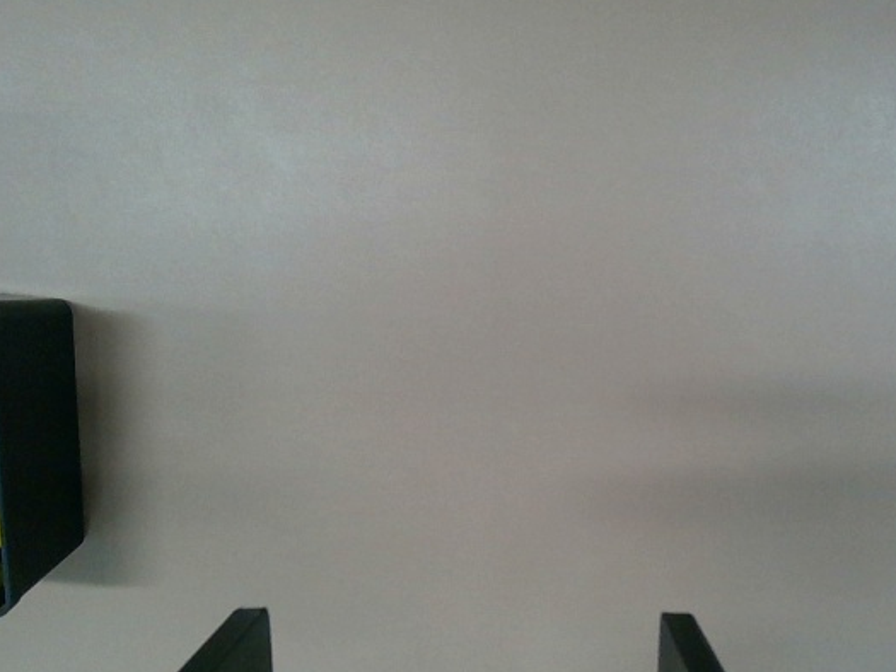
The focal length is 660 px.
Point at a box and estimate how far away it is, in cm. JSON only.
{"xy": [24, 454], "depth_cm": 49.1}
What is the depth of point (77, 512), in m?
0.569
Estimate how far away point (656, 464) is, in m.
0.560
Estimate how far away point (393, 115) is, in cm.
50.9
